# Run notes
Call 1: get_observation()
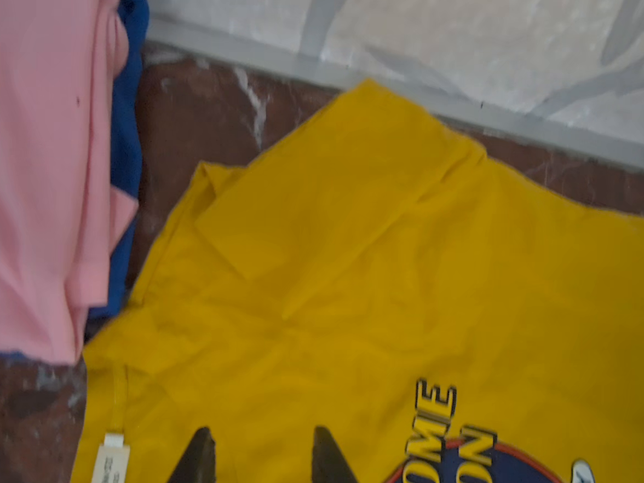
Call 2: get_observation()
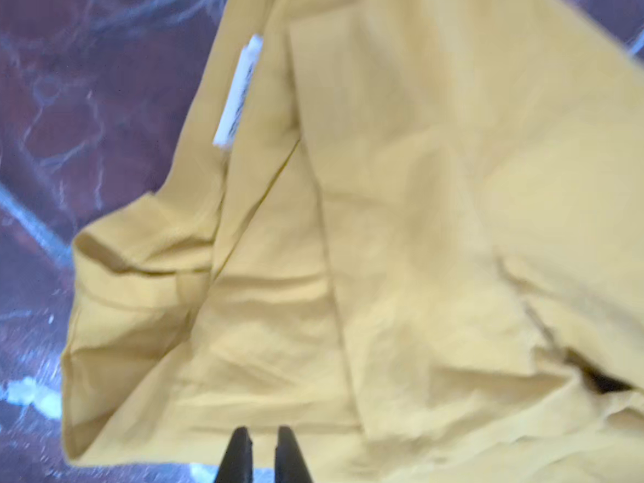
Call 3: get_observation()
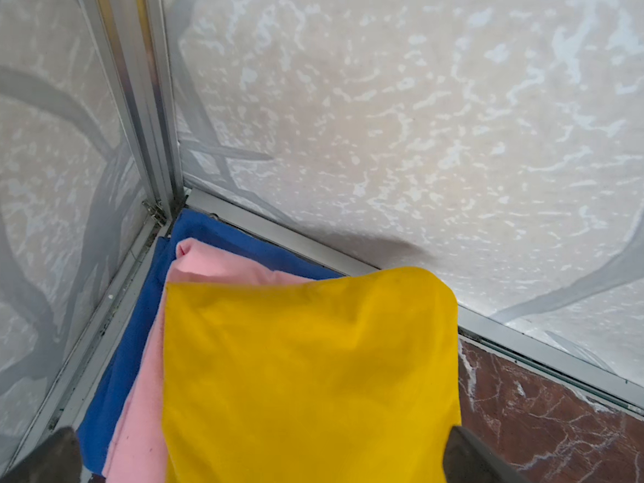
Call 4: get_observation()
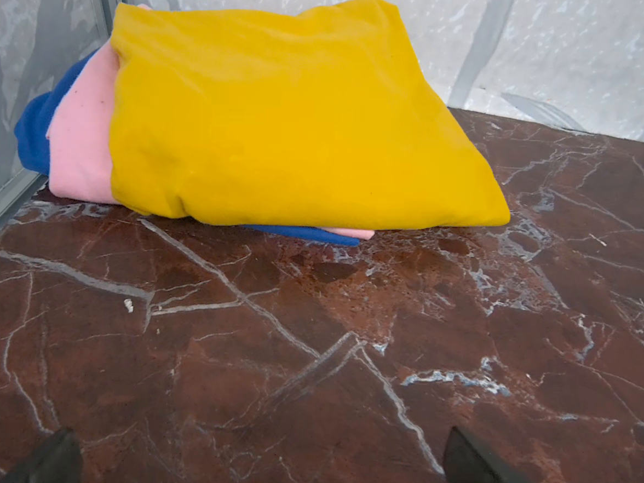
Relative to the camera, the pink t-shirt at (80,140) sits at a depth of 20.1 cm.
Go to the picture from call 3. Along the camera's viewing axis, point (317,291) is 30.4 cm out.
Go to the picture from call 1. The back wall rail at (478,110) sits 34.4 cm from the camera.
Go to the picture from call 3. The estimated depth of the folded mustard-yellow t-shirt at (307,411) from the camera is 27.1 cm.
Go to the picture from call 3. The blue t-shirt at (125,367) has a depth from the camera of 26.5 cm.
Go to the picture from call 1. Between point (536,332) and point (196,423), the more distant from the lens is point (536,332).
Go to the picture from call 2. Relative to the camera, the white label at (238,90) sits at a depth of 15.5 cm.
